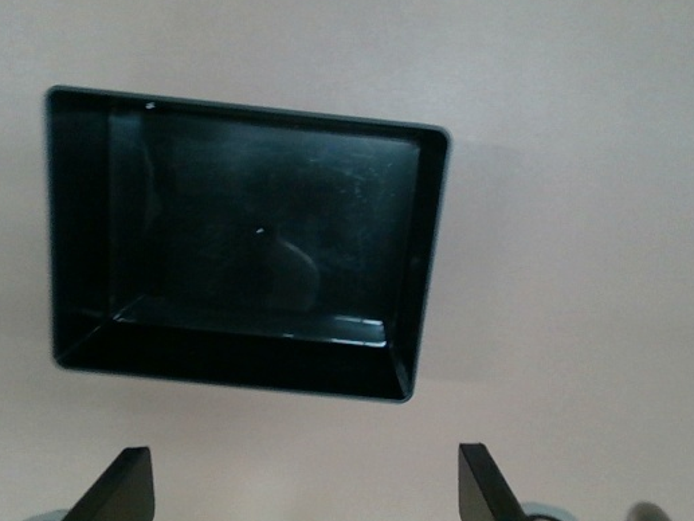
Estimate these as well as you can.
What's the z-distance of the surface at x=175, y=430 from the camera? 577 millimetres.
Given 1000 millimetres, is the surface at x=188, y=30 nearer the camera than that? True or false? True.
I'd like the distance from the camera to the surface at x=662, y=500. 601 millimetres.
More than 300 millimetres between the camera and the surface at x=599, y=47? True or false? True.
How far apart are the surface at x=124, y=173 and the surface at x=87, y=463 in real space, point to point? 338 millimetres.
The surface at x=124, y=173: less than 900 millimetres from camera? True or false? True.
